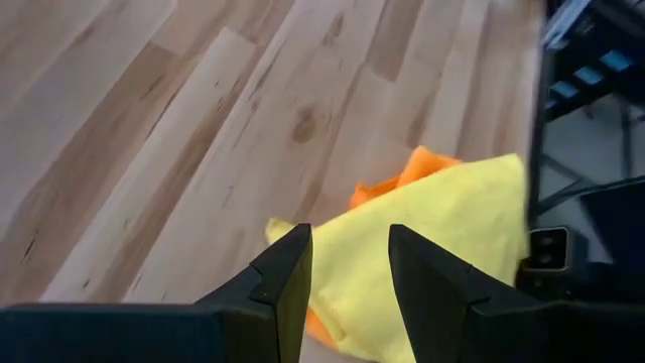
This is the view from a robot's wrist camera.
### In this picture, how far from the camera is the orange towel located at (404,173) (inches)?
11.8

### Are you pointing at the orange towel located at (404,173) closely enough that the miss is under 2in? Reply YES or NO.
NO.

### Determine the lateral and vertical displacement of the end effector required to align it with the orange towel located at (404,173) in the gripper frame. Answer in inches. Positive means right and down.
[2.5, 1.5]

